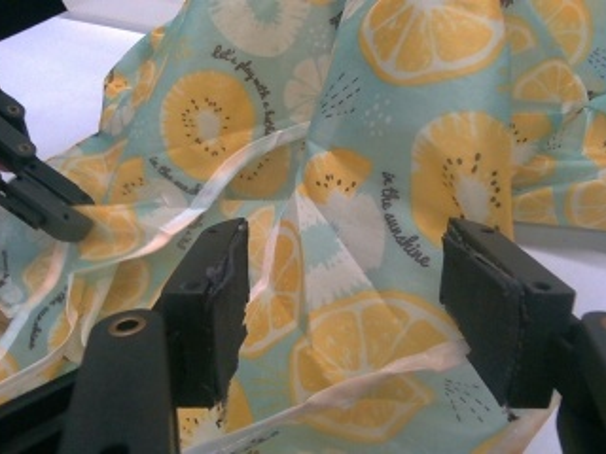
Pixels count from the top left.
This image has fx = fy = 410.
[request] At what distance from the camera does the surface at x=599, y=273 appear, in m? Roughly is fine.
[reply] 0.20m.
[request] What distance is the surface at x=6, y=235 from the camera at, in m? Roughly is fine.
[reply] 0.22m.
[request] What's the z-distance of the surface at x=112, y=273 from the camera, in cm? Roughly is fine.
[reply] 20cm.
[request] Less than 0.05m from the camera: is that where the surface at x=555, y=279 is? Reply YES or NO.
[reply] NO.
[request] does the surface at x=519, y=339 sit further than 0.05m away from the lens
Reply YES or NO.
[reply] YES.
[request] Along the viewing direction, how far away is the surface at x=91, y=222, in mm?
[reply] 201mm.
